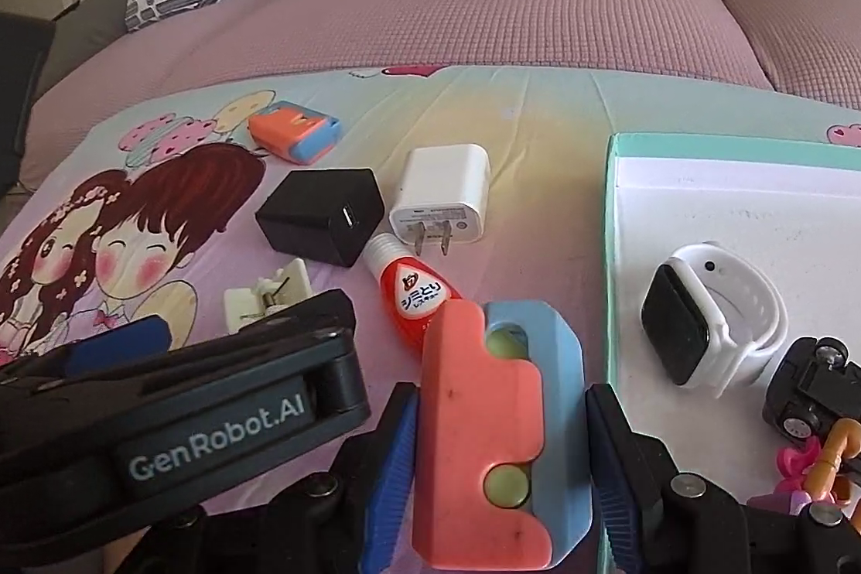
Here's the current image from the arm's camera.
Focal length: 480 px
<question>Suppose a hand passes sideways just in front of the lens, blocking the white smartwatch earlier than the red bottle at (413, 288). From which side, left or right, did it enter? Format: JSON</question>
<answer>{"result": "right"}</answer>
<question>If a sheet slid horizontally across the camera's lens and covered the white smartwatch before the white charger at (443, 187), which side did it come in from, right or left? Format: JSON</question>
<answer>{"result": "right"}</answer>
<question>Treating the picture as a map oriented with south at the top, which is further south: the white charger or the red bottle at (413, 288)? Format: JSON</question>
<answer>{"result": "the white charger"}</answer>
